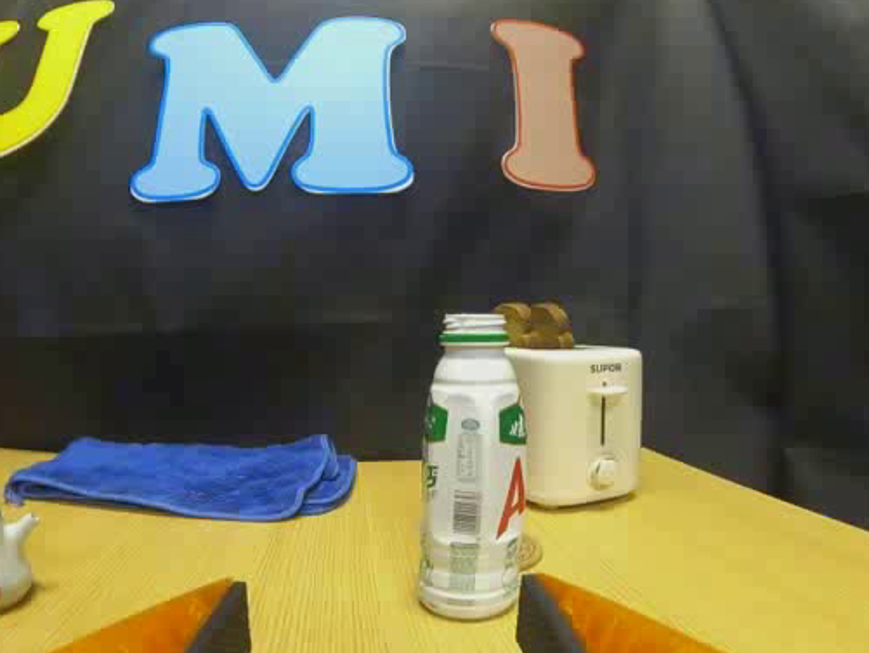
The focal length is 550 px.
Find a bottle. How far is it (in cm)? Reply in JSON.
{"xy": [472, 468], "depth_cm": 29.8}
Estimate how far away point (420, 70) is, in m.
0.657
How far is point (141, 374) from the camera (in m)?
0.641
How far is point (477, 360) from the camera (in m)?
0.304
